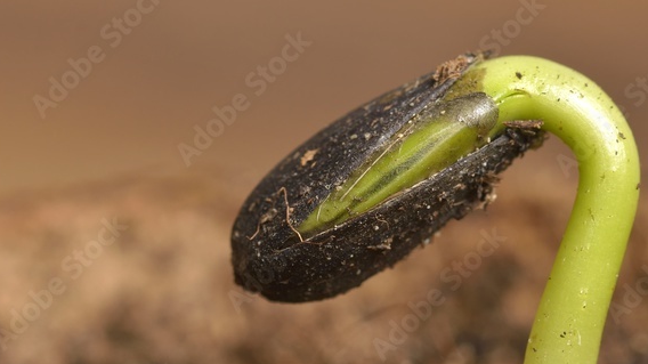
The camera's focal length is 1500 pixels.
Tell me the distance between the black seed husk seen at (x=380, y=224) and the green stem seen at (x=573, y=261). 0.7 cm.
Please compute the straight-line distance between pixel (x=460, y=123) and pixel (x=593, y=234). 0.6 cm.
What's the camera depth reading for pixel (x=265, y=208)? 5.5 cm.
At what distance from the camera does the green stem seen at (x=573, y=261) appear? 5.4 cm.
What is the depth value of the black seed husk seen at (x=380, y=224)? 5.4 cm.
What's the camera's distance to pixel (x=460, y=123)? 5.3 cm.
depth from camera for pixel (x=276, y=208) 5.5 cm.
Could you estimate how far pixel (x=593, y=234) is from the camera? 5.3 cm.
